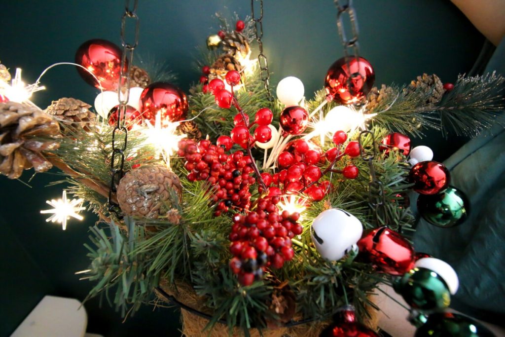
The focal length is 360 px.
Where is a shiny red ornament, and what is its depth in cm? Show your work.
Pixel: (386, 251)
Opposite edges: (361, 238), (413, 264)
Size in the image = sqrt((413 - 361)^2 + (264 - 238)^2) = 58 px
Real size: about 4.4 cm
Depth = focal length * real size / size in the image = 360 * 4.4 / 58 = 27.3 cm
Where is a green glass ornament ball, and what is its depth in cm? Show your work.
Pixel: (423, 289)
Opposite edges: (396, 280), (450, 299)
Size in the image = sqrt((450 - 396)^2 + (299 - 280)^2) = 57 px
Real size: about 3.9 cm
Depth = focal length * real size / size in the image = 360 * 3.9 / 57 = 24.6 cm
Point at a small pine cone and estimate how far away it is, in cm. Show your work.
Pixel: (148, 191)
Opposite edges: (119, 202), (179, 180)
Size in the image = sqrt((179 - 119)^2 + (202 - 180)^2) = 64 px
Real size: about 5.4 cm
Depth = focal length * real size / size in the image = 360 * 5.4 / 64 = 30.4 cm
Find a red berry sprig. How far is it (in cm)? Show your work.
Pixel: (262, 239)
Opposite edges: (238, 280), (279, 198)
Size in the image = sqrt((279 - 238)^2 + (280 - 198)^2) = 92 px
Real size: about 6.5 cm
Depth = focal length * real size / size in the image = 360 * 6.5 / 92 = 25.4 cm
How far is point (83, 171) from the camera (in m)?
0.32
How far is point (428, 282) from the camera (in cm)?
24.4
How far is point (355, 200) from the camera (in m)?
0.37
